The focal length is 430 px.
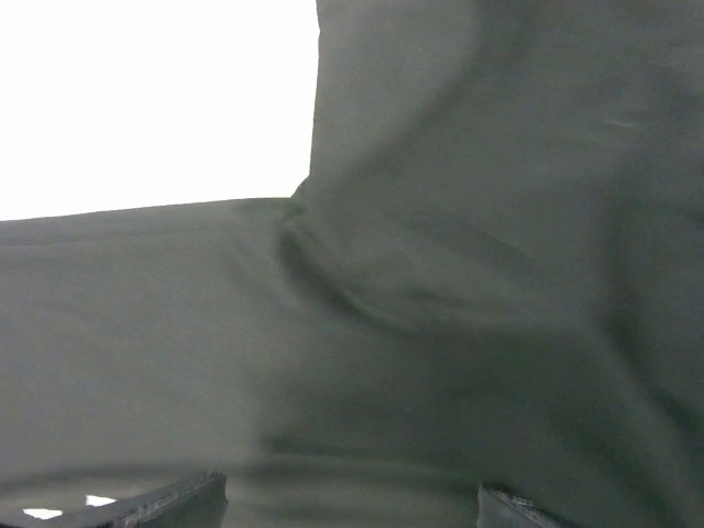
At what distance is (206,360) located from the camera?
17.1 cm

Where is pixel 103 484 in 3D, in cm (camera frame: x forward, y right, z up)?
(19.2, -11.0, -9.9)

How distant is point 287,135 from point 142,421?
5.21 inches

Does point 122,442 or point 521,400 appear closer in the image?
point 521,400

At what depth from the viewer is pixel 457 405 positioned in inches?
5.67

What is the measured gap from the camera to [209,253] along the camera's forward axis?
0.173m

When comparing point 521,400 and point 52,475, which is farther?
point 52,475

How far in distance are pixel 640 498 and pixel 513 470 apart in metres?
0.038

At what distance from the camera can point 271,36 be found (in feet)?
0.522

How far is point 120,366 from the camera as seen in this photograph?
18.3cm

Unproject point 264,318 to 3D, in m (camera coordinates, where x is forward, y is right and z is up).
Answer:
(0.165, -0.032, -0.021)

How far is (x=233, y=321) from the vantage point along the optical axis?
16.8cm

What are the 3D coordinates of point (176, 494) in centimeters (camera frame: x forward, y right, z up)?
(9.3, -3.8, -5.1)

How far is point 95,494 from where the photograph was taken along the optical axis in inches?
7.68

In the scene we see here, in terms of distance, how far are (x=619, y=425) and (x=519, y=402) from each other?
0.029 metres

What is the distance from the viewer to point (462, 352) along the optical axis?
5.60 inches

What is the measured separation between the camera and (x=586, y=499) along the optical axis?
133 mm

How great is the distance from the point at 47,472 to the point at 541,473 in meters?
0.211

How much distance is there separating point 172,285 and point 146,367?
0.037 m

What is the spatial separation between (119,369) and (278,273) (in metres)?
0.084

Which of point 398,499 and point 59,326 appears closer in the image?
point 398,499
